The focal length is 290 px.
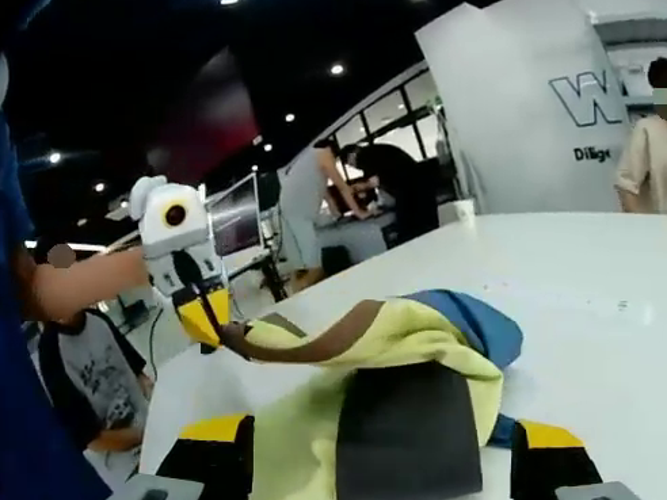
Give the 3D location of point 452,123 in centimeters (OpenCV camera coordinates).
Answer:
(108.8, -126.1, 242.4)

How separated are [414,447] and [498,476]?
0.067 metres

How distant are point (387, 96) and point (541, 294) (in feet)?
14.184

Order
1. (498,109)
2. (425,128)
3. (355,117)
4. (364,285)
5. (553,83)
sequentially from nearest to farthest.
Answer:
(364,285) < (553,83) < (498,109) < (425,128) < (355,117)

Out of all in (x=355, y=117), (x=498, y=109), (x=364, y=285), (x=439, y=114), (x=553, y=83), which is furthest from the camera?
(x=355, y=117)

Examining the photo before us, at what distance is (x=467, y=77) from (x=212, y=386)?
2968 millimetres

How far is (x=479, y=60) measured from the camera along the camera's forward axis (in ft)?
6.609

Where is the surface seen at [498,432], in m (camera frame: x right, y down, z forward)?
(0.120, 0.133, 0.155)

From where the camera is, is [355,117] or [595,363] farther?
[355,117]

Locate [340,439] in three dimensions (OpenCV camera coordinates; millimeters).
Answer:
(2, 137, 177)

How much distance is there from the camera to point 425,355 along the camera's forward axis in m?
0.183

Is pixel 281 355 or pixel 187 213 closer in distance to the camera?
pixel 281 355

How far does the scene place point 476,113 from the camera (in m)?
2.249

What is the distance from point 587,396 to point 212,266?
1.212 ft

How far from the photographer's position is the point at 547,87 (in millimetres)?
1660

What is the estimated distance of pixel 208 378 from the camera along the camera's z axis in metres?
0.441

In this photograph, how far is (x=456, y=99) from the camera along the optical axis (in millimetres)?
2351

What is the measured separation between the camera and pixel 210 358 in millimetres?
533

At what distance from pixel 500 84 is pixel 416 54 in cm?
165.6

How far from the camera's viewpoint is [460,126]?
7.895 feet

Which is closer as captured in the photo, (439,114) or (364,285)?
(364,285)

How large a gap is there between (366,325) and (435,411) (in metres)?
0.082

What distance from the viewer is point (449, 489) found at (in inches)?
4.72
